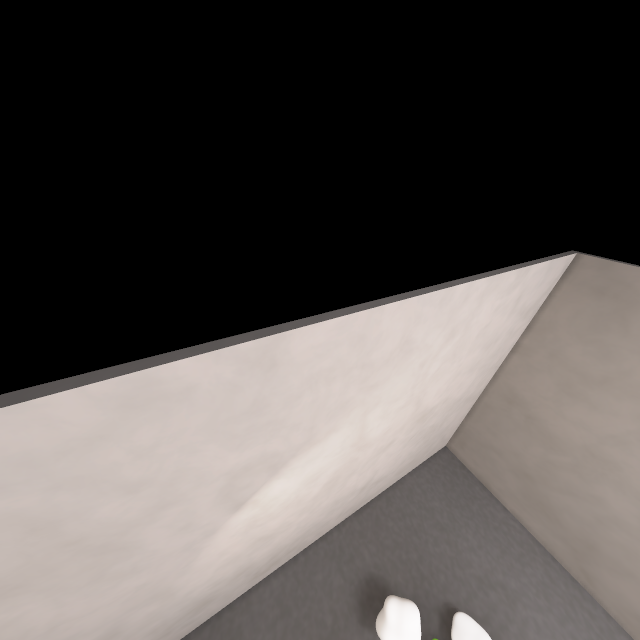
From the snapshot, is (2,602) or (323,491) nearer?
(2,602)

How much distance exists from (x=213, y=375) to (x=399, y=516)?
107.69 inches

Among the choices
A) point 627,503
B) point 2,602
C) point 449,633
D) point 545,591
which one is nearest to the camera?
point 2,602

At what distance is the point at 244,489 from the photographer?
990mm

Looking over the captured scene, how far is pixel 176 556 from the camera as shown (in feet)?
3.281

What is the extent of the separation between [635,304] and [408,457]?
198.0 centimetres

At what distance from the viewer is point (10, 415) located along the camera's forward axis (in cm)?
42.4

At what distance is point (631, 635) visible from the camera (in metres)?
1.760

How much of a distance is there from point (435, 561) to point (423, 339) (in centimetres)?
235.7

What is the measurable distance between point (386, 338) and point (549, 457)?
7.502 feet

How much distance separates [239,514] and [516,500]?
9.198 ft

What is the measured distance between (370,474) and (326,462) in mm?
842

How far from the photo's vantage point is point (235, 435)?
0.773 m

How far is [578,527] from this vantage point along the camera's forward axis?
1.897 metres

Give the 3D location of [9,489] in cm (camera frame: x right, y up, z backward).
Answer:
(-67.3, -36.7, -49.4)

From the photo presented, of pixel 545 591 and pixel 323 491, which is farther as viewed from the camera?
pixel 545 591

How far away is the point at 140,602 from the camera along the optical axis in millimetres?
1056

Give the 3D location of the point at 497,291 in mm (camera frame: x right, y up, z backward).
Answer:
(955, 153, -1225)

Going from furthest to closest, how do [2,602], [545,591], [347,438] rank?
[545,591] > [347,438] > [2,602]

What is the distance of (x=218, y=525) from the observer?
1043mm

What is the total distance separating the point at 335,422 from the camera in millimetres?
1085

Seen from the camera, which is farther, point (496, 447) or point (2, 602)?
point (496, 447)

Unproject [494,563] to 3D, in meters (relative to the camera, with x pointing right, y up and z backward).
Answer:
(1.579, -2.203, -2.060)
